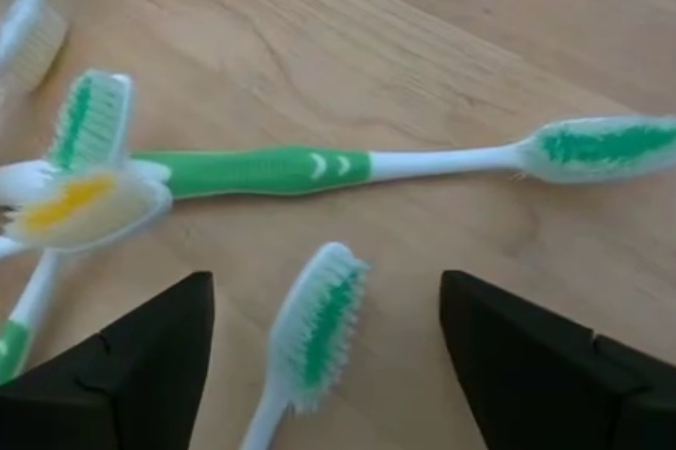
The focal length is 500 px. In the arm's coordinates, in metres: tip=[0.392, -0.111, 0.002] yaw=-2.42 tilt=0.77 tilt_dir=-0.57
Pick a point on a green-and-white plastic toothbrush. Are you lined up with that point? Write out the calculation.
Green-and-white plastic toothbrush: pixel (95, 116)
Where the gripper would land if lowered straight down: (326, 290)
Gap right in the image ~ -0.050 m
Gap up in the image ~ 0.040 m
Image right, in the arm's axes = (cos(yaw), sin(yaw)) = (cos(-2.42), sin(-2.42)) = (-0.751, -0.661)
Image up, in the arm's axes = (-sin(yaw), cos(yaw)) = (0.661, -0.751)
Move = gap right * image right + gap up * image up = -0.050 * (-0.751, -0.661) + 0.040 * (0.661, -0.751) = (0.064, 0.003) m
Goal = tip + move = (0.392, -0.111) + (0.064, 0.003) = (0.456, -0.108) m
Distance to move = sqrt(0.064**2 + 0.003**2) = 0.064 m
Lined up (within 0.02 m)? 0.064 >= 0.02, so no
